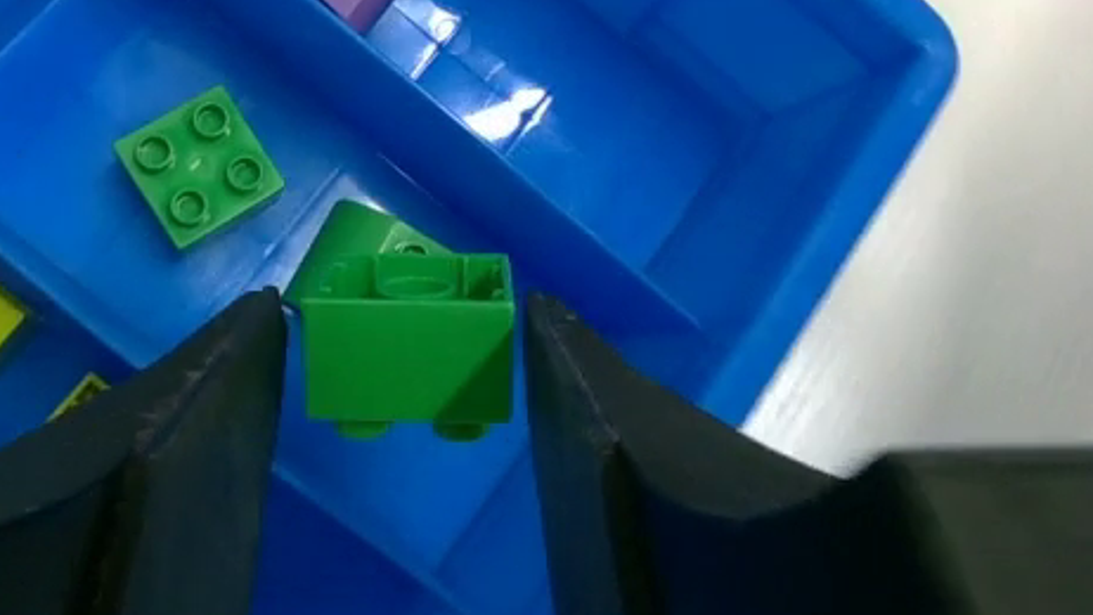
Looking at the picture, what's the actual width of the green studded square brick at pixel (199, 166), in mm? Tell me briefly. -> 31 millimetres or so.
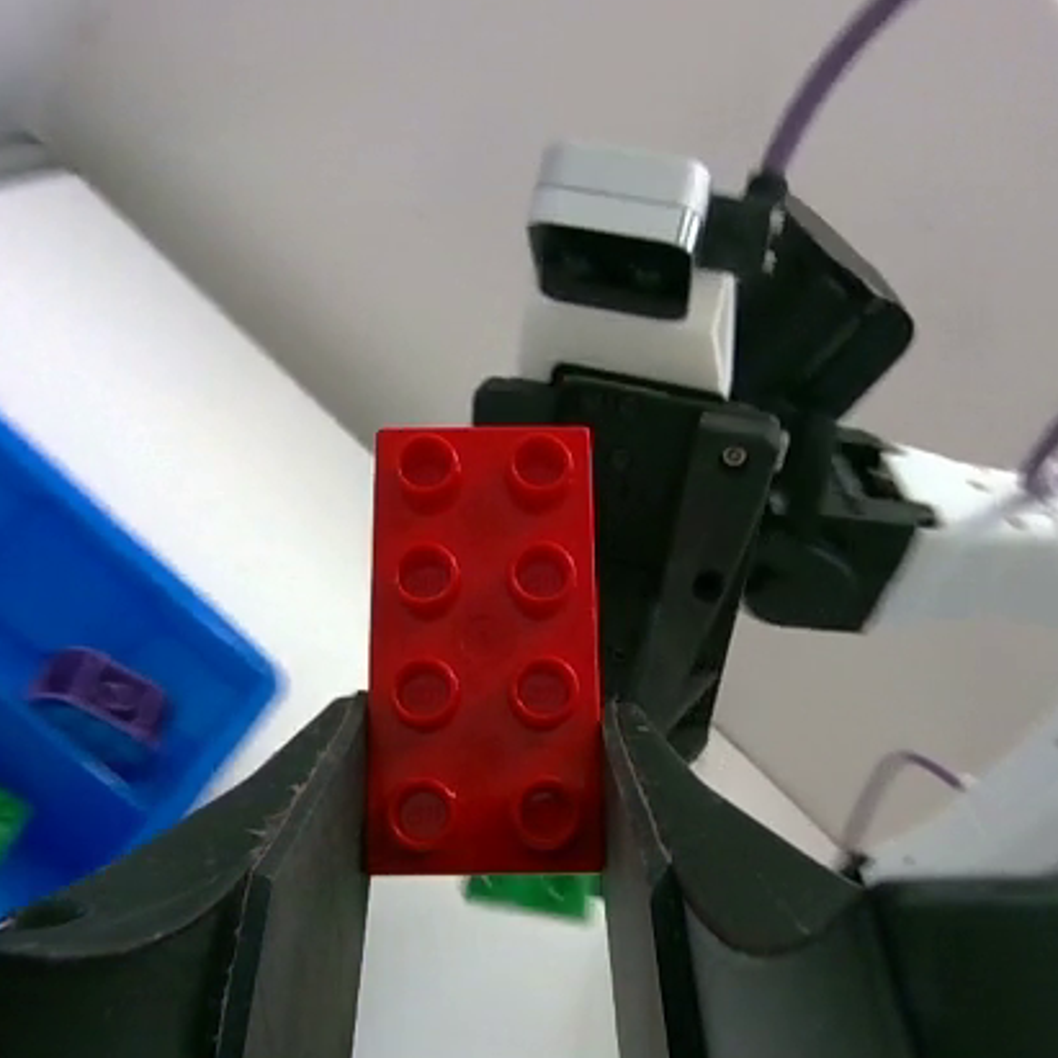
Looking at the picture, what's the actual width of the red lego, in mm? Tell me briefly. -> 31 millimetres or so.
